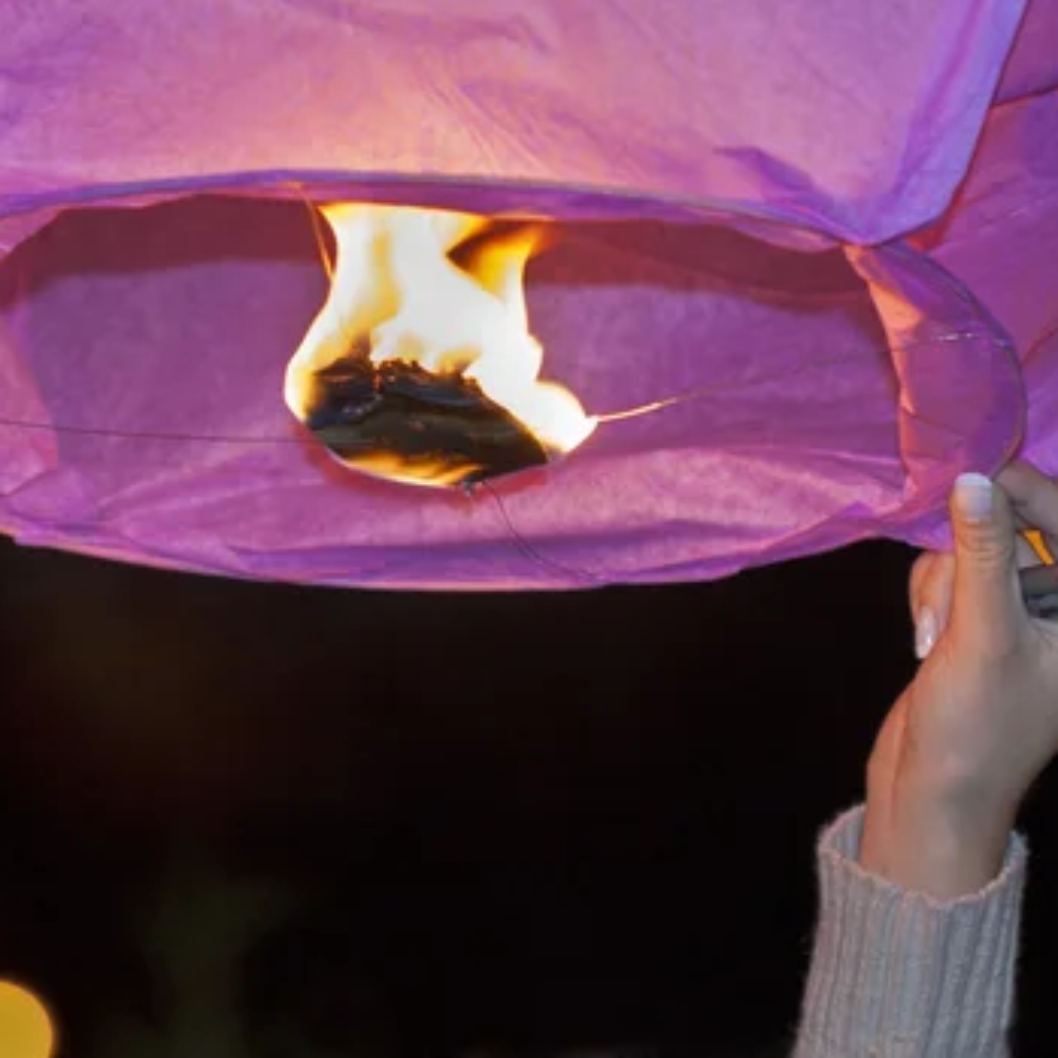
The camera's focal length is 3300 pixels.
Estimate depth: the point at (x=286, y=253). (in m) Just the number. 1.6
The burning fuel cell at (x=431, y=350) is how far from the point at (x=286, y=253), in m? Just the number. 0.3
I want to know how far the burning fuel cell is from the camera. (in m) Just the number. 1.3
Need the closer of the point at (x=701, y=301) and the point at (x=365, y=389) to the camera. point at (x=365, y=389)
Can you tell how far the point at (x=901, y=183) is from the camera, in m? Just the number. 1.1
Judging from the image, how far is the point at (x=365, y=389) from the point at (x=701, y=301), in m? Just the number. 0.3
